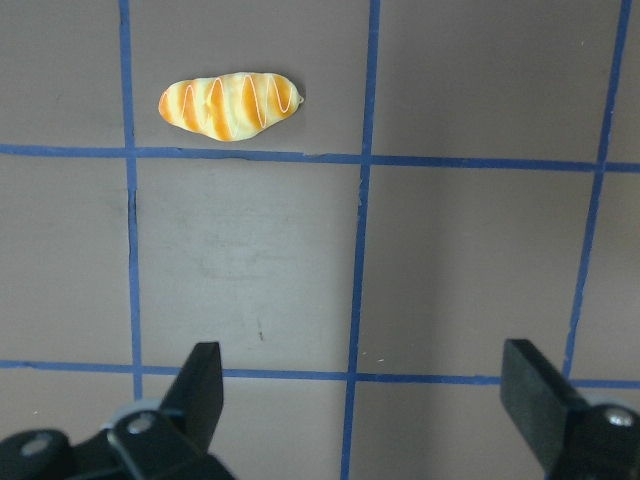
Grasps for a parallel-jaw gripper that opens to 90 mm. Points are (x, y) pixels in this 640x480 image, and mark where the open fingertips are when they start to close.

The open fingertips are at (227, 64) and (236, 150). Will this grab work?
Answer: Yes

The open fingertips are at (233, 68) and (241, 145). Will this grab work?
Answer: Yes

